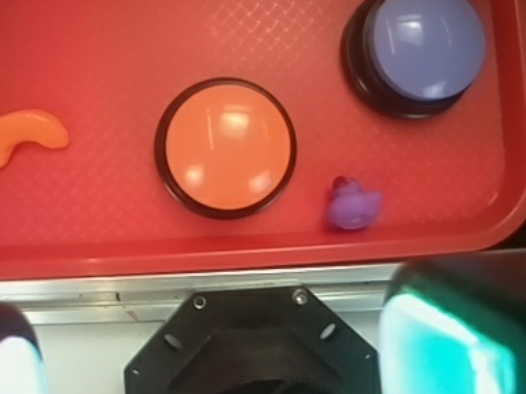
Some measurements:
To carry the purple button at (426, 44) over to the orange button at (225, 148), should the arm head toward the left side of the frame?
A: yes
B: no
A
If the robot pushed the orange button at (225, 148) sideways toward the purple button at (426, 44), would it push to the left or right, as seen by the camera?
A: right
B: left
A
